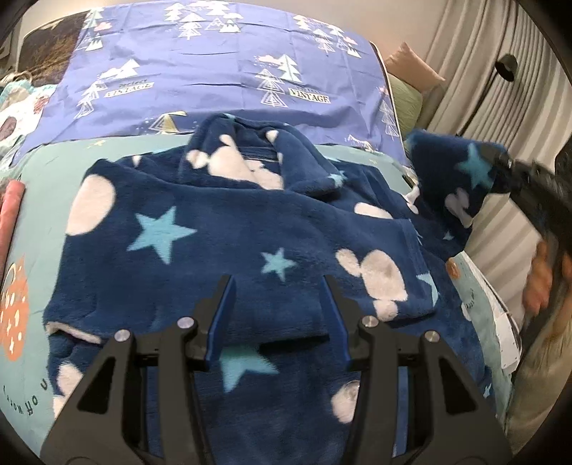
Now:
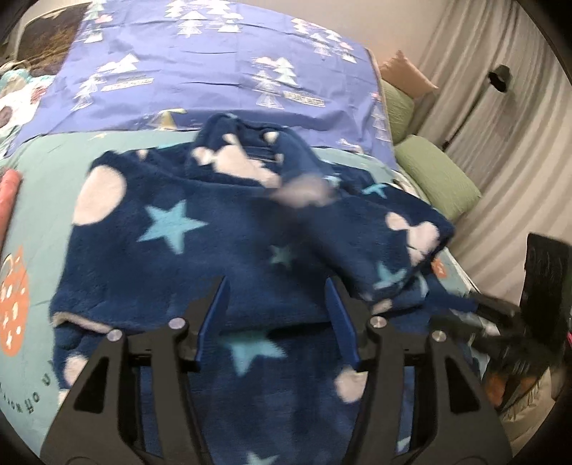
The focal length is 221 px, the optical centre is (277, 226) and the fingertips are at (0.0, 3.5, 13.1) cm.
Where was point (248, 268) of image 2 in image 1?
[239, 278]
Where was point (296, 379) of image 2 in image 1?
[286, 397]
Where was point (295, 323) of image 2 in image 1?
[289, 337]
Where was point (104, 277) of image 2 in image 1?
[94, 287]
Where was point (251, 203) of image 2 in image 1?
[245, 207]
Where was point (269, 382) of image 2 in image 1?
[257, 399]
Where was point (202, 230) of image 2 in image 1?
[191, 238]
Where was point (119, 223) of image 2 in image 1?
[108, 233]
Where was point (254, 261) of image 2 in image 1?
[245, 270]
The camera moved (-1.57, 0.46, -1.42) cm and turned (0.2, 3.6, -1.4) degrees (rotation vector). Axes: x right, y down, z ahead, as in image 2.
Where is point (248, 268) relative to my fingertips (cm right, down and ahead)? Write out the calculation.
In image 1: (239, 278)
Lens distortion: small
Corrected for the turn = (239, 278) rotated by (-0.2, -3.6, 1.4) degrees = (223, 278)
Shift in x = 223 - 248 = -25 px
Pixels from centre = 223 - 277 = -54 px
Depth = (focal length * move right - pixels from centre * move ahead) / shift = (221 * (-1.57) - (-54) * (-1.42)) / (-25) = (-346.97 - 76.68) / (-25) = -423.65 / (-25) = 16.9 cm
Right of the camera = (x - centre x) * depth / focal length = (248 - 277) * 16.9 / 221 = -2.2 cm
Down from the camera = (y - centre y) * depth / focal length = (268 - 226) * 16.9 / 221 = 3.2 cm
From the fingertips = (right, down, depth) - fingertips = (-2.2, 3.2, 16.9) - (0.0, 3.5, 13.1) = (-2.2, -0.3, 3.8) cm
Would the fingertips close on that exact spot? no
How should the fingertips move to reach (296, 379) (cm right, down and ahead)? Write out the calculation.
In image 1: (286, 397)
Lens distortion: too large to triangulate
Depth by eye: about 12.0 cm
Right of the camera: about 1.3 cm
Down from the camera: about 10.2 cm
From the fingertips = (right, down, depth) - fingertips = (1.3, 10.2, 12.0) - (0.0, 3.5, 13.1) = (1.3, 6.7, -1.1) cm
Would the fingertips close on that exact spot? no
